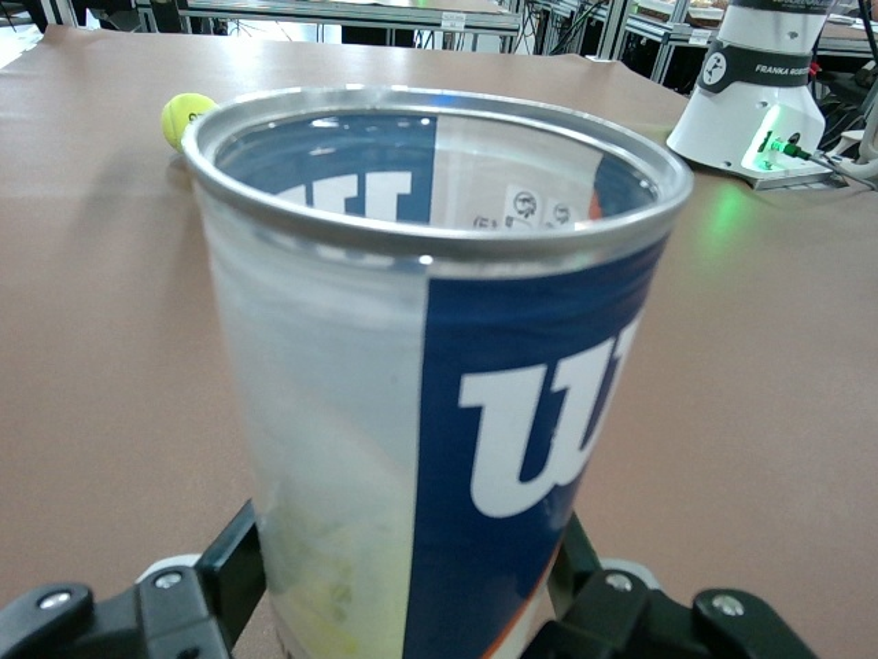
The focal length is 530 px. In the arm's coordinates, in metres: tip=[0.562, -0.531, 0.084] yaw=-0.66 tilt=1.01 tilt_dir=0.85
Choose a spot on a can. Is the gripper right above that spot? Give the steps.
Can: at (439, 371)
Spot straight below the gripper: (402, 652)
Offset right in the picture ≈ 0.002 m
Offset up in the picture ≈ -0.035 m (measured in the arm's xy plane; from this camera angle, the point appears above the landing spot)
Picture right, in the arm's axes = (cos(yaw), sin(yaw)) = (cos(-0.66), sin(-0.66)) = (0.790, -0.613)
Picture up, in the arm's axes = (-sin(yaw), cos(yaw)) = (0.613, 0.790)
Move = offset right × picture right + offset up × picture up = 0.002 × (0.790, -0.613) + (-0.035) × (0.613, 0.790) = (-0.020, -0.029) m
Target = tip + move = (0.562, -0.531) + (-0.020, -0.029) = (0.542, -0.560) m
Length of the move = √((-0.020)² + (-0.029)²) = 0.035 m
Lined up (within 0.02 m)? 0.035 ≥ 0.02, so no
